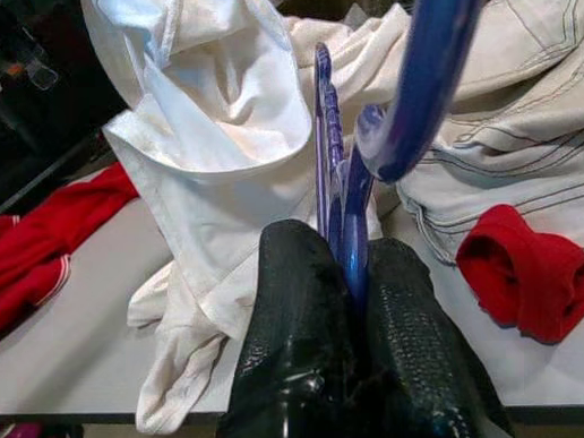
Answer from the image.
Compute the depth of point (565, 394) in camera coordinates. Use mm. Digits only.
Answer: 212
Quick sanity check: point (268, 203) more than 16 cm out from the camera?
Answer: Yes.
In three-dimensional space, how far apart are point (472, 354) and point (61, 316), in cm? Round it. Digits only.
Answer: 59
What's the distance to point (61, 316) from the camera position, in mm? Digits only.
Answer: 561
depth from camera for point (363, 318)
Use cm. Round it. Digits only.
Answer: 7
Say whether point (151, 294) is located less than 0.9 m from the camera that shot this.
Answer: Yes.
